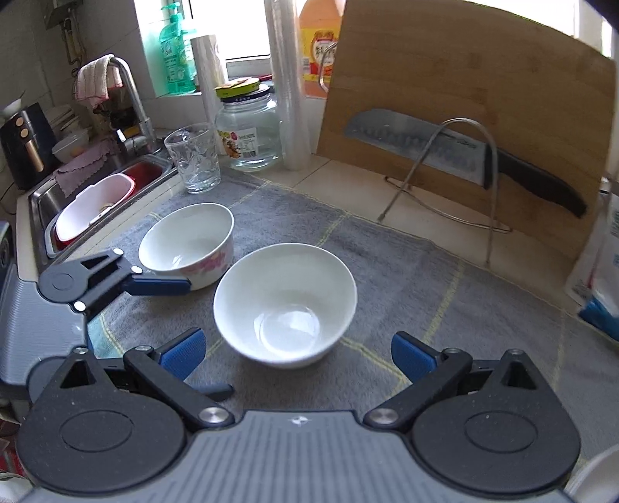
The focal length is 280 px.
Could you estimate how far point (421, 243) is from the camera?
0.311m

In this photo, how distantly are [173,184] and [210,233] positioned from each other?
226 millimetres

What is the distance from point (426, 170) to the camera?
0.288 metres

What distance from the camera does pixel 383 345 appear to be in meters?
0.233

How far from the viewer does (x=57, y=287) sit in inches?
6.03

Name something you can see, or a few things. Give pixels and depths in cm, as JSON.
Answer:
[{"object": "grey towel", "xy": [444, 279], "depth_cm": 27.3}, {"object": "cutting board", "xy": [464, 112], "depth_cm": 24.0}, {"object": "knife stand", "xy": [444, 181], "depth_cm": 28.0}]

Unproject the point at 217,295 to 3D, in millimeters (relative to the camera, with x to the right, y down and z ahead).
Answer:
(-64, 24, 220)

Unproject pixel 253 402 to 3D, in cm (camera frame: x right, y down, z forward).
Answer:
(-3.7, 10.7, 20.7)

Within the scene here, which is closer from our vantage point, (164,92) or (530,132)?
(530,132)

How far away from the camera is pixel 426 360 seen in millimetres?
97

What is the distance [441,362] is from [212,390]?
0.596 feet

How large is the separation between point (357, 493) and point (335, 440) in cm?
1.5

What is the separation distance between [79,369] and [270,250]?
7.69 inches

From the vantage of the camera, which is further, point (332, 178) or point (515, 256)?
point (332, 178)

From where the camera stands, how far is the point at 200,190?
16.99 inches

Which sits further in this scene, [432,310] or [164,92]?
[164,92]

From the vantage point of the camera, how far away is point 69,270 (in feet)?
0.558

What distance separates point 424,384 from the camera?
69mm
